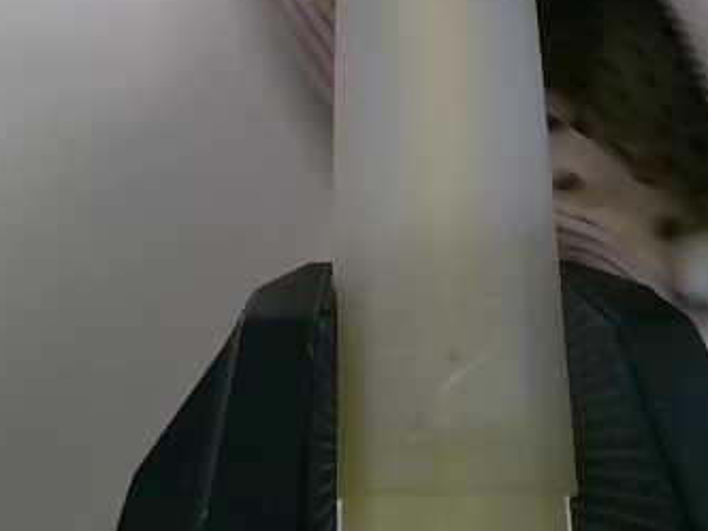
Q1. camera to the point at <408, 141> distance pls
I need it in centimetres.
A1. 9.4 cm

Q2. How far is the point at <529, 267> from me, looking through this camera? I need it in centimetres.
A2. 8.8 cm

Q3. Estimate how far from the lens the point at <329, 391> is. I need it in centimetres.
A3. 8.1 cm

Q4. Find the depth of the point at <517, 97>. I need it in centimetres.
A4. 9.5 cm

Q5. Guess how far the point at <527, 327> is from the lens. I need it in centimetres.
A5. 8.6 cm

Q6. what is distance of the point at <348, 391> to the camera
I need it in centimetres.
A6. 8.7 cm

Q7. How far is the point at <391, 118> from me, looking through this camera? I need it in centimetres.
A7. 9.5 cm

